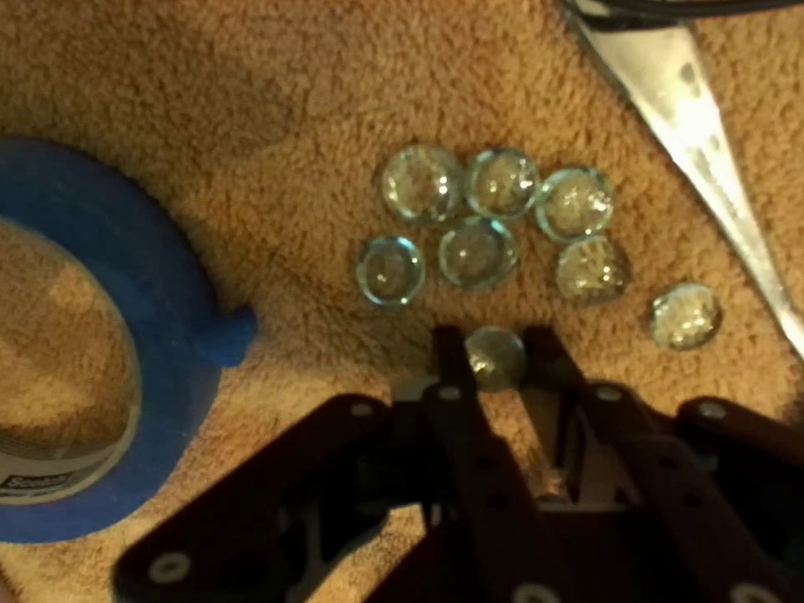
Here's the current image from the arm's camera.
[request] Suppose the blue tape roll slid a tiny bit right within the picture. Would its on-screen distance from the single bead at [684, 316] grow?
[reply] No
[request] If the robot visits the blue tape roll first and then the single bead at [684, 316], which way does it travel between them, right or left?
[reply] Right
